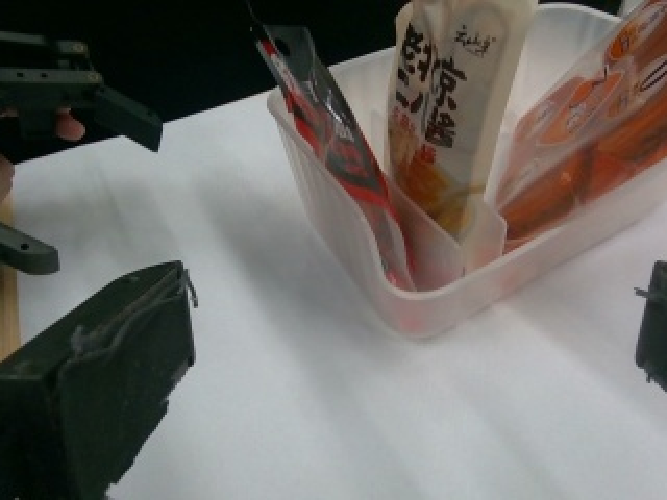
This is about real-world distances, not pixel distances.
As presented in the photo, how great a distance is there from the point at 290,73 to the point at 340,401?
151 mm

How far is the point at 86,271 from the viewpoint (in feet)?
1.001

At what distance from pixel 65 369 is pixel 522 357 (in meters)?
0.213

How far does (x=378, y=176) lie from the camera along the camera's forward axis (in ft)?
0.590

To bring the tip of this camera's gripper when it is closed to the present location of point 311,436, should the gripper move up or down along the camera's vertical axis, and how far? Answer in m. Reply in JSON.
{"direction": "down", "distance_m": 0.080}

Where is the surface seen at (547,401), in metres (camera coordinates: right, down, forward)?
(0.101, 0.072, 0.206)

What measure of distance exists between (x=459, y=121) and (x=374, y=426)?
0.141 metres

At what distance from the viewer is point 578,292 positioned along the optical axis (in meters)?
0.244

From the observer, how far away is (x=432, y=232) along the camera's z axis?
0.681ft

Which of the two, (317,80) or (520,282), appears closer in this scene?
(317,80)

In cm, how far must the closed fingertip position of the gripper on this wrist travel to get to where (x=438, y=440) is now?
12.4

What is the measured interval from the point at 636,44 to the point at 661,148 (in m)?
0.089

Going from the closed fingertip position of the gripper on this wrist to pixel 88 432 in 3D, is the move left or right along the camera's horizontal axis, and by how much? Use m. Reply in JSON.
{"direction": "left", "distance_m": 0.050}

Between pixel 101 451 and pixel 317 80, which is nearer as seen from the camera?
pixel 101 451

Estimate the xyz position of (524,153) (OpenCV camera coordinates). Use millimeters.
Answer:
(122, -62, 279)

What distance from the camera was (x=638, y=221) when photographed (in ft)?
0.899

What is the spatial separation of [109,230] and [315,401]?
20.2 centimetres

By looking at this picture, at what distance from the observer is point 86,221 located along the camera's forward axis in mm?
340

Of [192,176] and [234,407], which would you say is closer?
[234,407]

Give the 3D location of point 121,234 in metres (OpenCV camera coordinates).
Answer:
(-0.145, -0.011, 0.326)

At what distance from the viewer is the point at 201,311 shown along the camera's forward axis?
27.1cm

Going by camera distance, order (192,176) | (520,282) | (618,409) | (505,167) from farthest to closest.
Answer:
1. (192,176)
2. (505,167)
3. (520,282)
4. (618,409)

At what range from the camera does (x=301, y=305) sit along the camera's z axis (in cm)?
26.5

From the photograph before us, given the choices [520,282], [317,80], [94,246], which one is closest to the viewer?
[317,80]

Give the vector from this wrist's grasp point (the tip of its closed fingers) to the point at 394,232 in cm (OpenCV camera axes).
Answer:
(0.7, -1.4, 7.6)

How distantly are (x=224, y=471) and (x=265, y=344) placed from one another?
0.065 m

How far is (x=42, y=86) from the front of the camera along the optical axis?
252 millimetres
